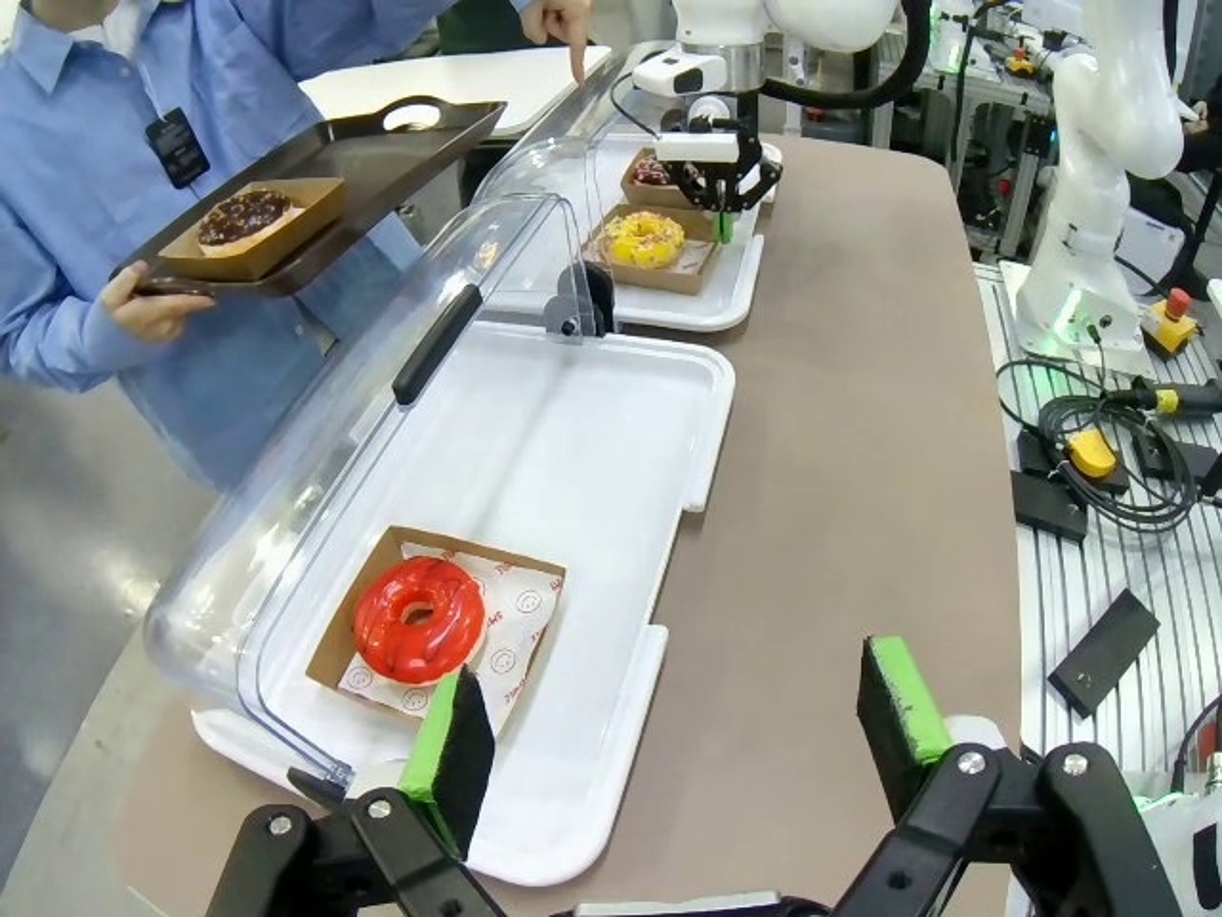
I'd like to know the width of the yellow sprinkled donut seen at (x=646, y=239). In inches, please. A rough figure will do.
3 in wide.
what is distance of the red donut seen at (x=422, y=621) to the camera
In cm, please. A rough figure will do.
It's about 44 cm away.
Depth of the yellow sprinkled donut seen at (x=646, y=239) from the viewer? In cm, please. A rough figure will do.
I'd estimate 72 cm.
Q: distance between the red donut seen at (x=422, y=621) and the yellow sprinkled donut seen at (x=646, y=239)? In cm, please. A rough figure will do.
~48 cm
